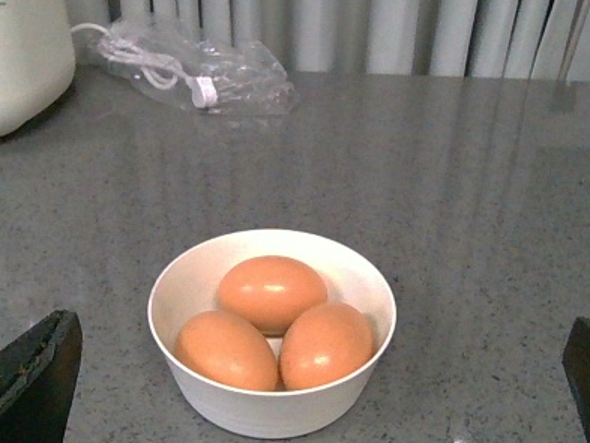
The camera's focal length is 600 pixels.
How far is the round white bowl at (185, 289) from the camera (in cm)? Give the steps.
Physical span ~ 11.4 cm
Opposite edges: (174, 378), (381, 275)
Apparent span = sqrt((381 - 174)**2 + (378 - 275)**2) = 231 px
Depth = focal length * physical span / apparent span = 600 * 11.4 / 231 = 29.6 cm
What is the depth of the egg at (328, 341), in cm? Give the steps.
Physical span ~ 4.4 cm
Opposite edges: (279, 358), (369, 328)
Apparent span = sqrt((369 - 279)**2 + (358 - 328)**2) = 95 px
Depth = focal length * physical span / apparent span = 600 * 4.4 / 95 = 27.8 cm
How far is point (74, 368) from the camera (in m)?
0.099
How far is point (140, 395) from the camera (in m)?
0.298
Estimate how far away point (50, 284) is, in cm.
37.6
